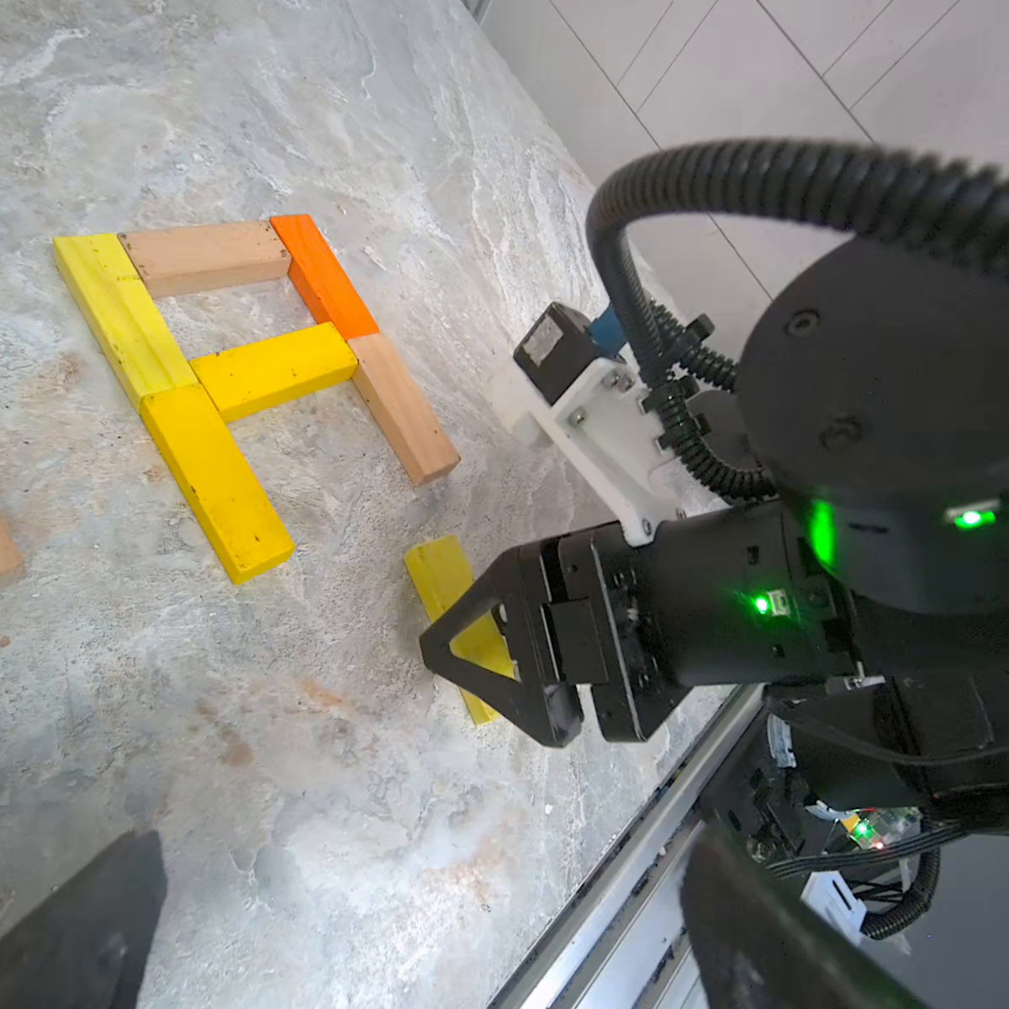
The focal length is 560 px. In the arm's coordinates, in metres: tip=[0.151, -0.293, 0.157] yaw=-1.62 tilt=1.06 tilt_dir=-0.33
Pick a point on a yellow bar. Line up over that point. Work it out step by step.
Yellow bar: at (94, 264)
Where the gripper would land: (244, 864)
Error right in the image ~ -0.110 m
Error up in the image ~ 0.236 m
Image right, in the arm's axes = (cos(yaw), sin(yaw)) = (cos(-1.62), sin(-1.62)) = (-0.049, -0.999)
Image up, in the arm's axes = (-sin(yaw), cos(yaw)) = (0.999, -0.049)
Move = error right * image right + error up * image up = -0.110 * (-0.049, -0.999) + 0.236 * (0.999, -0.049) = (0.241, 0.098) m
Goal = tip + move = (0.151, -0.293) + (0.241, 0.098) = (0.392, -0.195) m
Length of the move = sqrt(0.241**2 + 0.098**2) = 0.260 m
Lined up before moving (within 0.02 m)? 0.260 >= 0.02, so no
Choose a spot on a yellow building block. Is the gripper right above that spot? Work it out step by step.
Yellow building block: at (279, 369)
Where the gripper would land: (244, 864)
Error right in the image ~ -0.017 m, after correcting for the viewing angle (in raw pixels, the point is right of the landing spot)
Error up in the image ~ 0.211 m
Image right, in the arm's axes = (cos(yaw), sin(yaw)) = (cos(-1.62), sin(-1.62)) = (-0.049, -0.999)
Image up, in the arm's axes = (-sin(yaw), cos(yaw)) = (0.999, -0.049)
Move = error right * image right + error up * image up = -0.017 * (-0.049, -0.999) + 0.211 * (0.999, -0.049) = (0.212, 0.007) m
Goal = tip + move = (0.151, -0.293) + (0.212, 0.007) = (0.363, -0.286) m
Length of the move = sqrt(0.212**2 + 0.007**2) = 0.212 m
Lined up (within 0.02 m)? 0.212 >= 0.02, so no
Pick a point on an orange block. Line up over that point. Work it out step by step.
Orange block: at (324, 285)
Where the gripper would land: (244, 864)
Error right in the image ~ 0.000 m
Error up in the image ~ 0.281 m
Image right, in the arm's axes = (cos(yaw), sin(yaw)) = (cos(-1.62), sin(-1.62)) = (-0.049, -0.999)
Image up, in the arm's axes = (-sin(yaw), cos(yaw)) = (0.999, -0.049)
Move = error right * image right + error up * image up = 0.000 * (-0.049, -0.999) + 0.281 * (0.999, -0.049) = (0.281, -0.014) m
Goal = tip + move = (0.151, -0.293) + (0.281, -0.014) = (0.432, -0.307) m
Length of the move = sqrt(0.281**2 + (-0.014)**2) = 0.281 m
Lined up before moving (within 0.02 m)? 0.281 >= 0.02, so no
